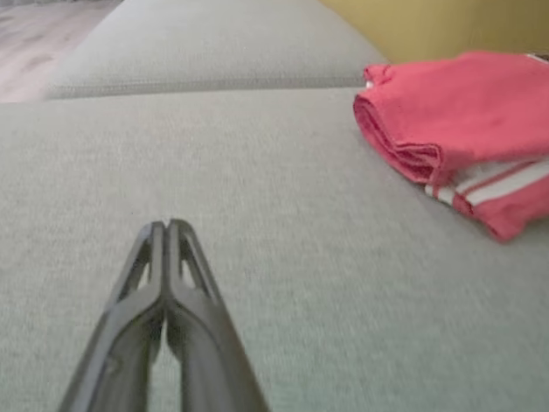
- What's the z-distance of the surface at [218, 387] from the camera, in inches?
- 2.5 inches
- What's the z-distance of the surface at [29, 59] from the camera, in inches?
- 71.9 inches
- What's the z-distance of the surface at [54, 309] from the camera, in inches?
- 7.4 inches
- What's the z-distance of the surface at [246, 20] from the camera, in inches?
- 30.2 inches
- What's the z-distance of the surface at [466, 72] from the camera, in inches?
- 13.2 inches
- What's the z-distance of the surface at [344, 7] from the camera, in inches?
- 39.8 inches
